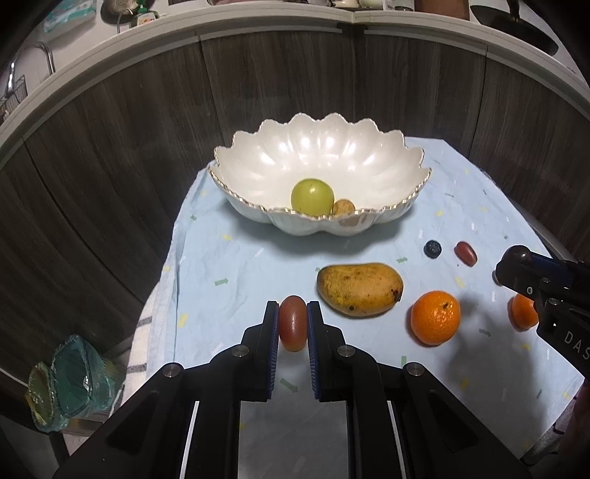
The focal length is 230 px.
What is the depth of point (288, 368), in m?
0.16
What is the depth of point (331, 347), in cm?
8.0
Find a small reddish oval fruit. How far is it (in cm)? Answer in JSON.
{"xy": [292, 322], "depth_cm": 10.8}
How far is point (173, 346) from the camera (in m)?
0.18
